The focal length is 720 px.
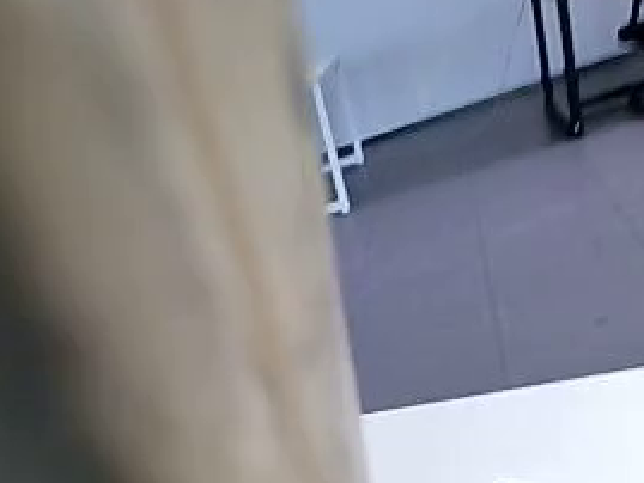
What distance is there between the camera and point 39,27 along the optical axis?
32 mm

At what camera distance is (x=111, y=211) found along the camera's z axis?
0.04 meters

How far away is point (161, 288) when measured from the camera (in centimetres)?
4.3

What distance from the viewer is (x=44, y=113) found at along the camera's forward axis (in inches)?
1.38

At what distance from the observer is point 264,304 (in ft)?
0.17

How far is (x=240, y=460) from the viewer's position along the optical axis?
51 millimetres

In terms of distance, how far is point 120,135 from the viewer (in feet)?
0.13
